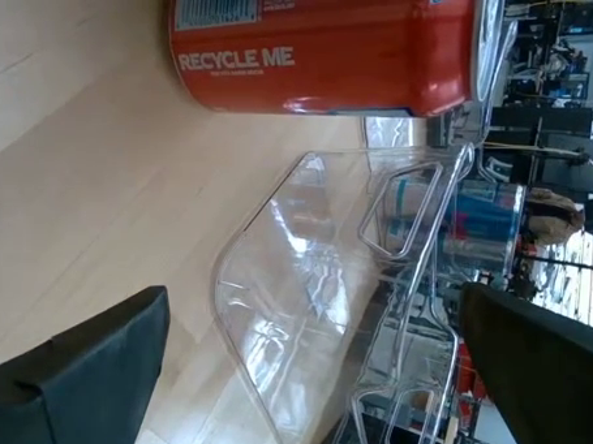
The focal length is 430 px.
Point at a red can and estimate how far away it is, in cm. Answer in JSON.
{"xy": [327, 52], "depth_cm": 15.5}
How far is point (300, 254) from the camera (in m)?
0.338
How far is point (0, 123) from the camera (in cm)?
13.7
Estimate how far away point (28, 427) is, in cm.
5.5
